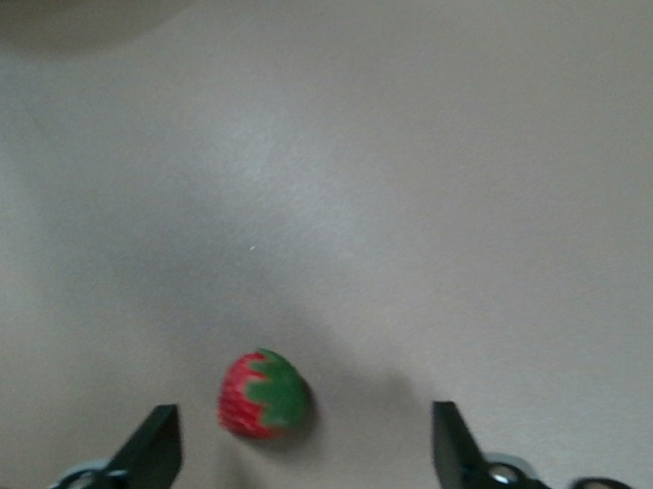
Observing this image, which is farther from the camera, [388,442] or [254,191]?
[254,191]

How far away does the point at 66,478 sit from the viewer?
0.109 meters

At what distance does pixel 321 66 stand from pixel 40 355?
176mm

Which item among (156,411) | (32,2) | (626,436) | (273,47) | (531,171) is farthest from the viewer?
(32,2)

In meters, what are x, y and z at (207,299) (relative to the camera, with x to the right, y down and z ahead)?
(-0.049, 0.023, 0.193)

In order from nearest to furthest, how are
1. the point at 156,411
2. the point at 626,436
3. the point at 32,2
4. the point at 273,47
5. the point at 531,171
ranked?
1. the point at 156,411
2. the point at 626,436
3. the point at 531,171
4. the point at 273,47
5. the point at 32,2

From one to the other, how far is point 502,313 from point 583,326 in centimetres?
3.1

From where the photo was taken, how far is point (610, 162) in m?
0.194

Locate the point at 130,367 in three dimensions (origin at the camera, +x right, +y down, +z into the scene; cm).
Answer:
(-7.9, 5.0, 18.7)

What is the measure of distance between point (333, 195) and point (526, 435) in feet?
0.397

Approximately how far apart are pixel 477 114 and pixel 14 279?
216mm

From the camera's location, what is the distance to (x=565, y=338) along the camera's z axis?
0.176 m

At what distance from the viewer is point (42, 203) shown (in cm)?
21.1

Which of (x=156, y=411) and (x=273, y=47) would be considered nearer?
(x=156, y=411)

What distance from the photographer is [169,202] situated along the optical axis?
0.675 ft

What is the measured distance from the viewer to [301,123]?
0.691 ft

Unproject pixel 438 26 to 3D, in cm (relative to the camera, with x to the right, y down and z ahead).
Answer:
(5.3, -10.4, 21.9)

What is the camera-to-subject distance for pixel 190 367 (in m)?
0.185

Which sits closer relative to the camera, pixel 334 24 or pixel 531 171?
pixel 531 171

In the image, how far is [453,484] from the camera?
120 mm

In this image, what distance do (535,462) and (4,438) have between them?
0.205 metres

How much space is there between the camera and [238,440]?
6.95 inches

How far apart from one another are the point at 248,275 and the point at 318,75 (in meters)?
0.099
